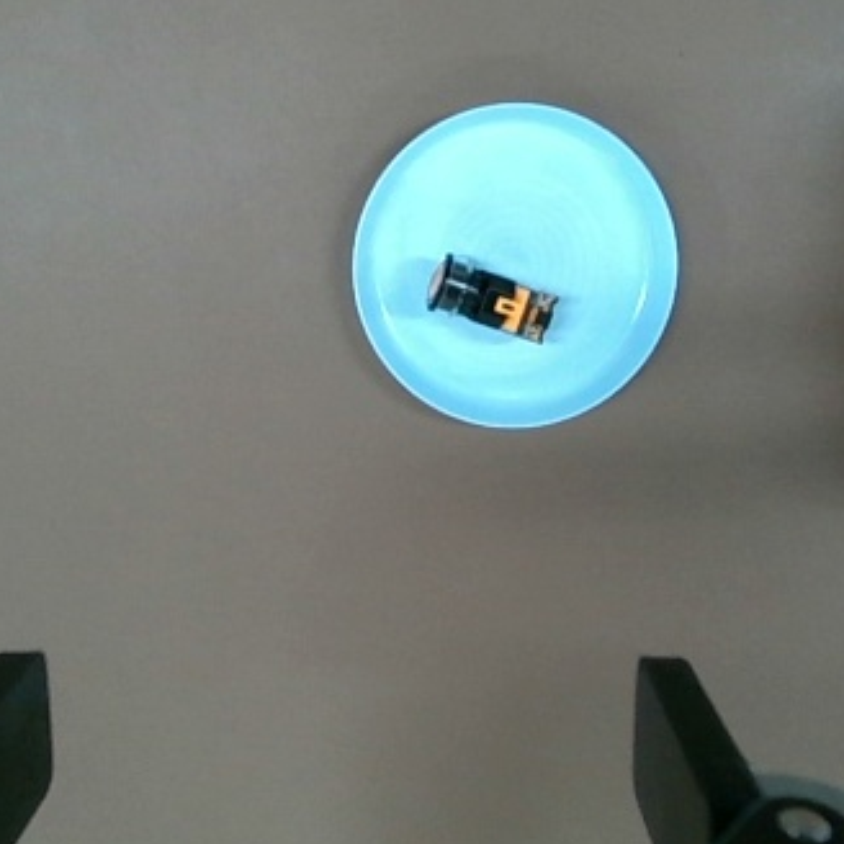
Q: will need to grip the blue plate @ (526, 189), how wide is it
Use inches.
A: 7 inches.
